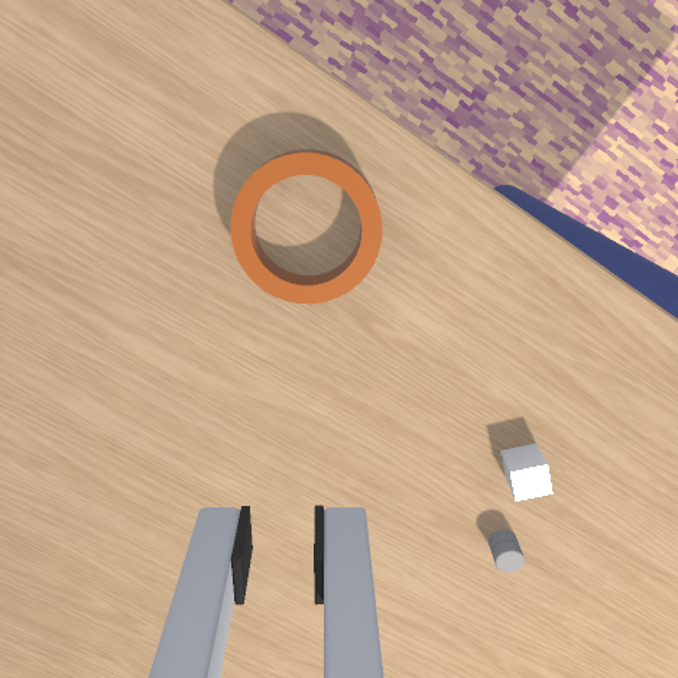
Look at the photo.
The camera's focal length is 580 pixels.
From the camera, how far is pixel [94, 615]? Tell me briefly.
Answer:
Around 56.9cm.
Taking the cylinder at [506, 551] as the closer one, how much farther is pixel [383, 13]? Answer in a sentence.
Answer:
My estimate is 51.6cm.
Please tell me whether pixel [23, 119] or pixel [629, 450] is farther from the camera. Answer in a sentence.
Answer:
Pixel [629, 450] is the more distant one.
distance camera the cube at [526, 471]
Answer in a sentence.
Answer:
That's 46.3cm.
How far is pixel [599, 143] from where the picture was taken? Tell me briefly.
Answer:
110.3cm or so.
